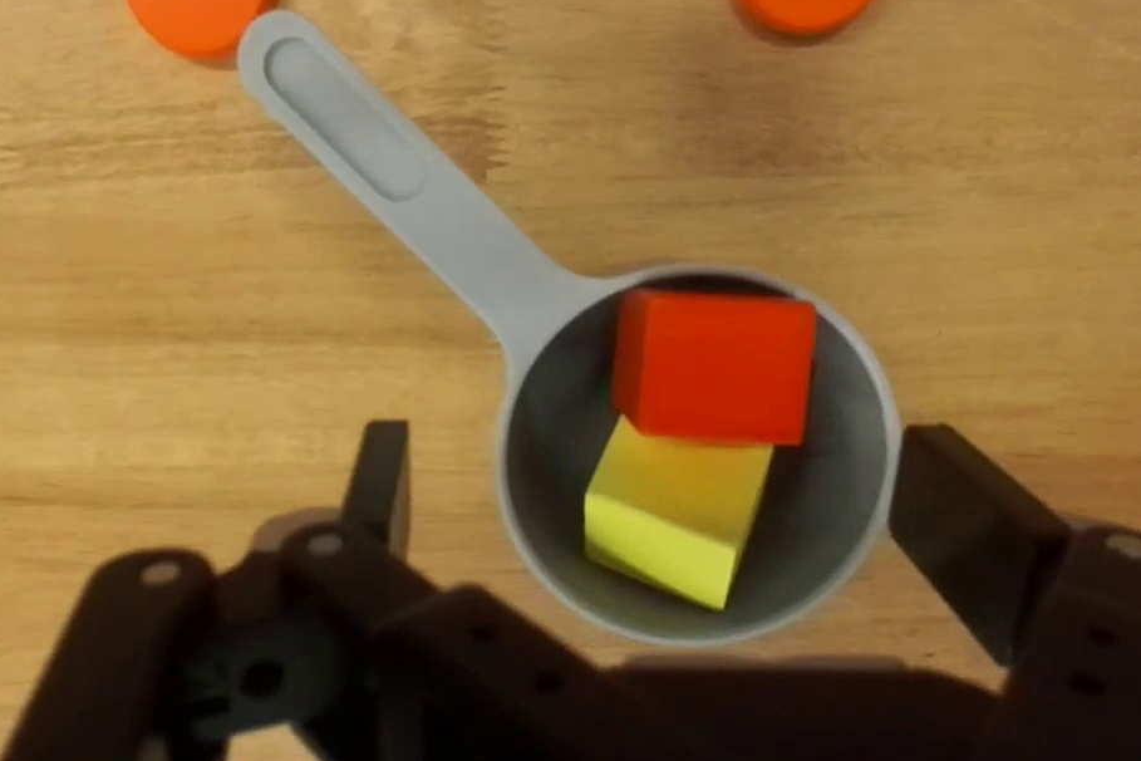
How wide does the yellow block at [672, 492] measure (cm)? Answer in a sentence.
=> It measures about 3.4cm.
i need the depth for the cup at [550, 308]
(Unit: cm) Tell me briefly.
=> About 18.9cm.
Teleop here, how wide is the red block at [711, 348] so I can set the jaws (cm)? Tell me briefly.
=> Just about 4.0cm.
